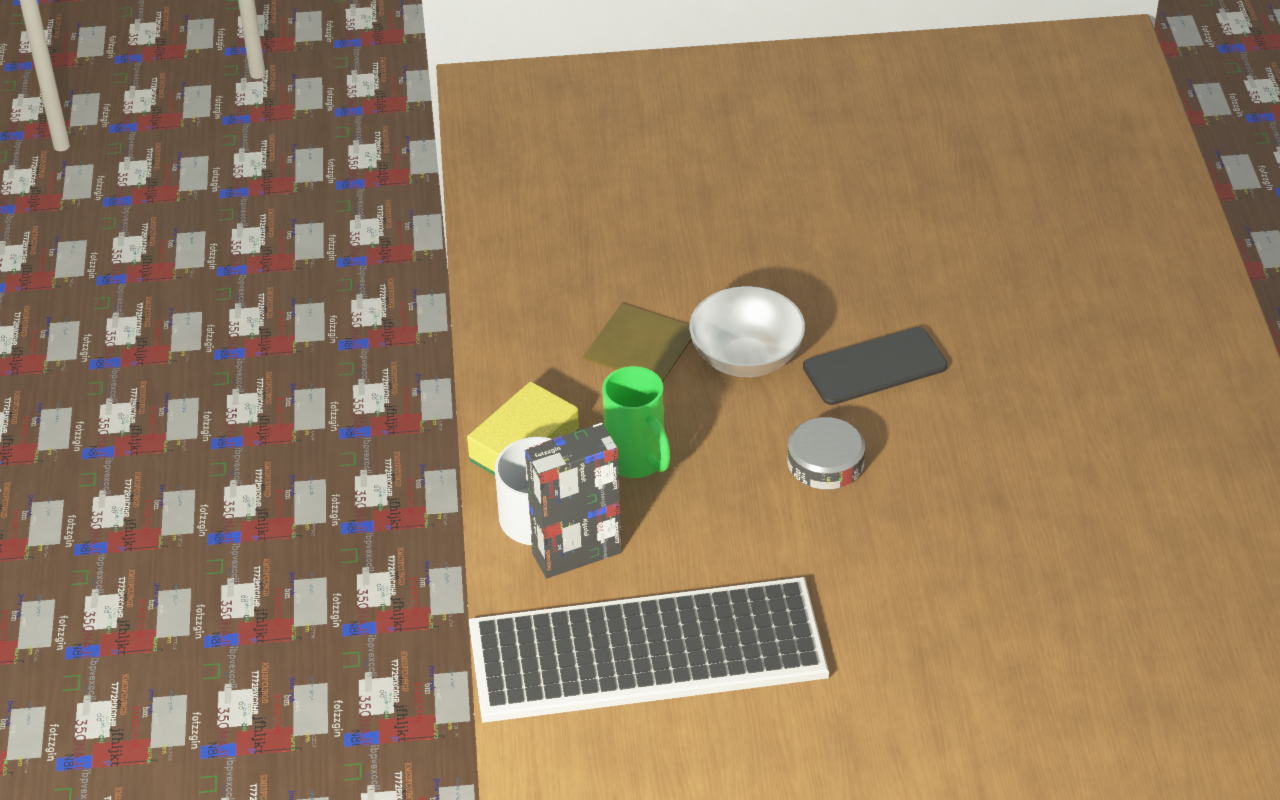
Input: How far into the scene is pixel (522,548), counting from the camera in meters? Format: JSON
Output: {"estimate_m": 2.78}
Input: The phone at pixel (874,365) closer than 6.4 meters to the lens? Format: JSON
Output: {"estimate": true}
Input: Work out how far the bowl at pixel (747,330) is from the mug at pixel (636,421). Answer in meters. Format: JSON
Output: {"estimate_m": 0.27}
